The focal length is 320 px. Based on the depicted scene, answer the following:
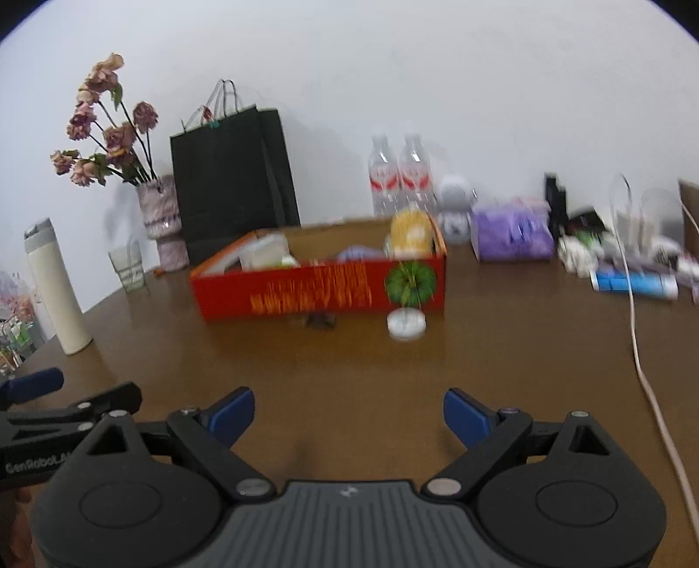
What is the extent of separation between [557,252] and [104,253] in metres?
1.330

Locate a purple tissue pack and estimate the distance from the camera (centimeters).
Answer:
(511, 234), 47.1 centimeters

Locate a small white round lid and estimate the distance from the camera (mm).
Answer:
[406, 324], 337 mm

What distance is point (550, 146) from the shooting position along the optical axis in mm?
537

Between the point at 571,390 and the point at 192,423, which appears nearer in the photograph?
the point at 192,423

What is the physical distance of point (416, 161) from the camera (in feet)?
1.908

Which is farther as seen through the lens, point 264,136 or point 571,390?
point 264,136

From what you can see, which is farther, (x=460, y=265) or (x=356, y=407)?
(x=460, y=265)

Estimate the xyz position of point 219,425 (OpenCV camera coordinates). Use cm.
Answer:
(-4.2, 3.6, 9.6)

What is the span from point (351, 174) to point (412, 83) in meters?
0.248

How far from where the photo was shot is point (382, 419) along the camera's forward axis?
23.8cm

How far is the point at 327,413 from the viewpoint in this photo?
9.85 inches

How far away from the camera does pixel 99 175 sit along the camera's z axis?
566 millimetres

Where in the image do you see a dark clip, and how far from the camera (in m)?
(321,320), 0.382 m

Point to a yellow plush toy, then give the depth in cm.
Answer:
[411,232], 40.4 cm

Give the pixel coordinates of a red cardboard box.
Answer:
(321,289)

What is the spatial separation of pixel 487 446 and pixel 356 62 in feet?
2.416

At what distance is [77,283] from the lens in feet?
3.333

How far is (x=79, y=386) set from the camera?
12.51 inches

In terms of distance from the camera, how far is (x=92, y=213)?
839 millimetres

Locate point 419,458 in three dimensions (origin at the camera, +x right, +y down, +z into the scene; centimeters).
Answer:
(4.7, 9.6, 19.9)

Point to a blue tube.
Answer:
(634,284)

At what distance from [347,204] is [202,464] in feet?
2.290
